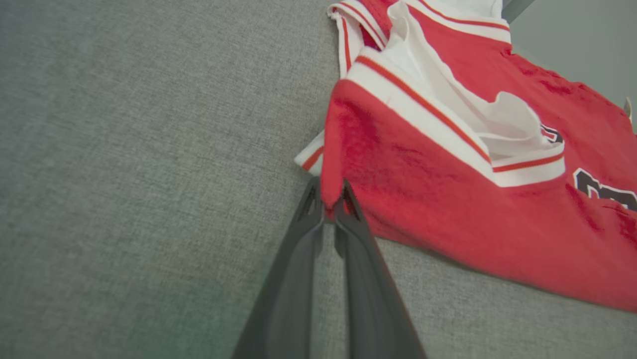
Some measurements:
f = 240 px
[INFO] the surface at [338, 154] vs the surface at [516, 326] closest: The surface at [338, 154]
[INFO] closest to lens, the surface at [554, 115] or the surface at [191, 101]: The surface at [191, 101]
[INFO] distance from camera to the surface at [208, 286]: 90 mm
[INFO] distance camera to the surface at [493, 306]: 121 mm
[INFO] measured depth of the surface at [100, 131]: 99 mm
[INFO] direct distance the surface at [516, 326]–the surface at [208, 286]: 153 mm
